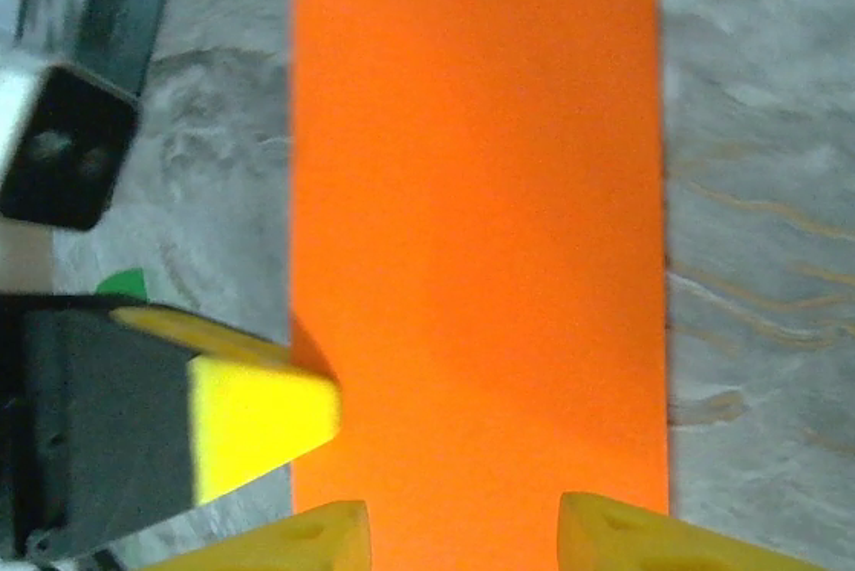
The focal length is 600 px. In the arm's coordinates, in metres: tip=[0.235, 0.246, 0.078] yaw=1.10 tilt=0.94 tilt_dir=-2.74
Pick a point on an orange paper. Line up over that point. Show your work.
Orange paper: at (477, 222)
Where the gripper would land: (649, 474)
Gap right in the image ≈ -0.035 m
Gap up in the image ≈ 0.061 m
Image right, in the arm's axes = (cos(yaw), sin(yaw)) = (cos(1.10), sin(1.10)) = (0.454, 0.891)
Image up, in the arm's axes = (-sin(yaw), cos(yaw)) = (-0.891, 0.454)
Move = gap right × image right + gap up × image up = -0.035 × (0.454, 0.891) + 0.061 × (-0.891, 0.454) = (-0.070, -0.003) m
Goal = tip + move = (0.235, 0.246) + (-0.070, -0.003) = (0.165, 0.243) m
Distance to move = √((-0.070)² + (-0.003)²) = 0.070 m
Already lined up (within 0.02 m)? 0.070 ≥ 0.02, so no
